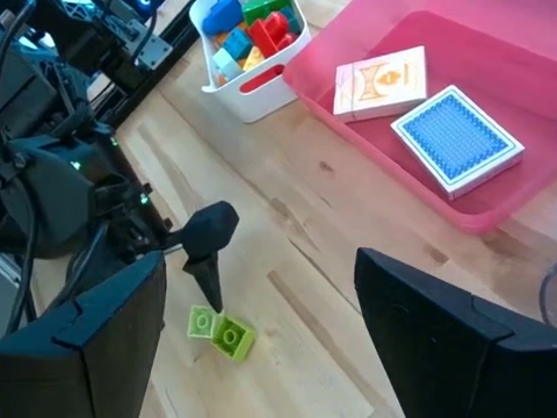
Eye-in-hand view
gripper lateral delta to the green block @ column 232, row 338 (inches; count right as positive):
-0.4
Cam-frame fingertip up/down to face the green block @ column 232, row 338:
down
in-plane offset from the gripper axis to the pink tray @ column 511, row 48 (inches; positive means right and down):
10.0, -2.8
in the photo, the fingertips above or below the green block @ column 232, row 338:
above
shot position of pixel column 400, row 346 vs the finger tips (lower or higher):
lower
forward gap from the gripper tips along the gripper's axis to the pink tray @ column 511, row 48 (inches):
11.5
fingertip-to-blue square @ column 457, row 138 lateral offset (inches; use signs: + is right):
7.4
